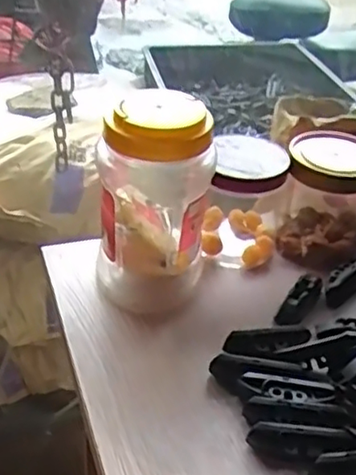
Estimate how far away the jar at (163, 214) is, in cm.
53.7
